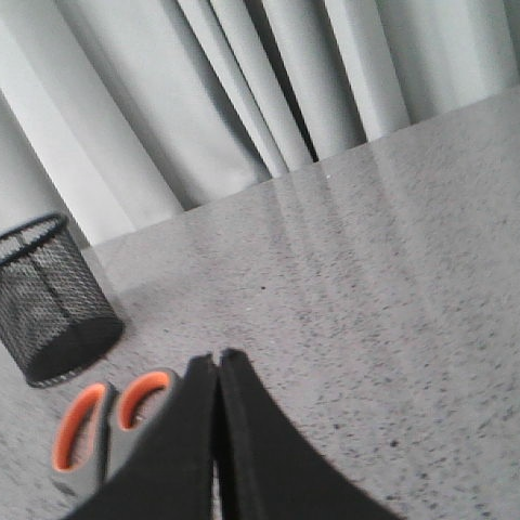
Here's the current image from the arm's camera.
Q: Horizontal and vertical move so the jaws point at the scissors?
A: left 0.061 m; down 0.118 m
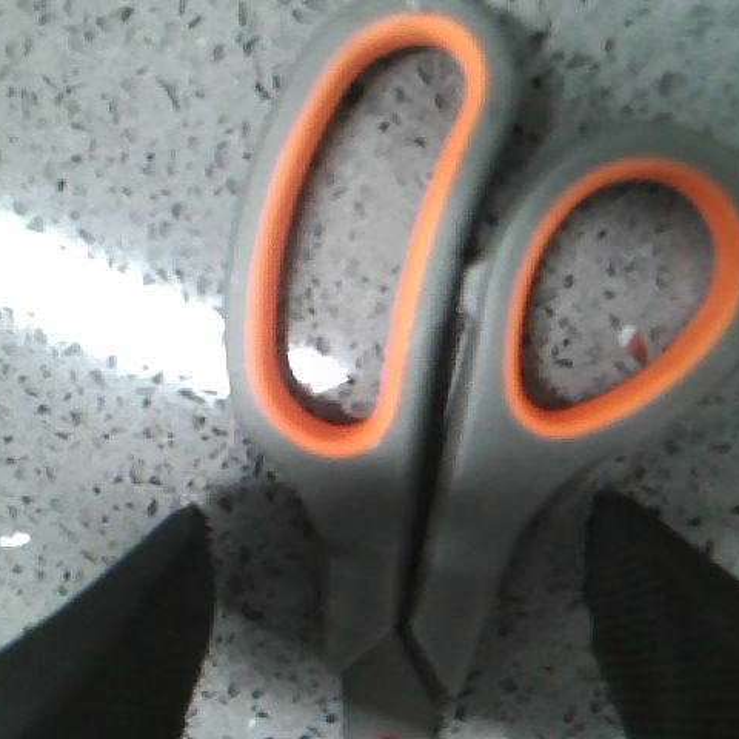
Q: Horizontal and vertical move so the jaws point at the scissors located at x=424, y=491?
A: right 0.002 m; up 0.009 m
